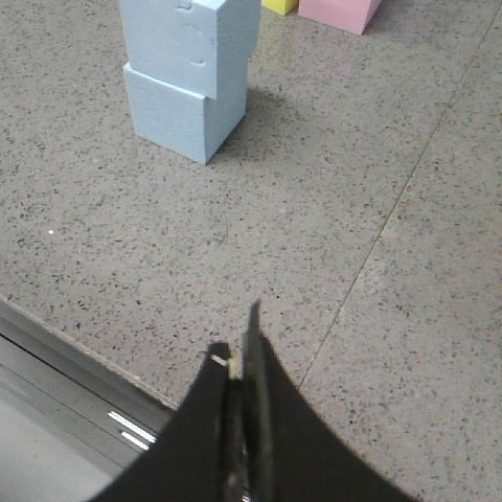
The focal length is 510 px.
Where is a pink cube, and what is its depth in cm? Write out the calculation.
Pixel: (349, 21)
Edges: (304, 17), (371, 17)
Size in the image = 371 - 304 = 67 px
Actual size ~ 5.7 cm
Distance from the camera = focal length * actual size / size in the image = 510 * 5.7 / 67 = 43.4 cm
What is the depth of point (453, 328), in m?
0.30
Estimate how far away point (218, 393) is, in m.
0.09
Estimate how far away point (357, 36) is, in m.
0.45
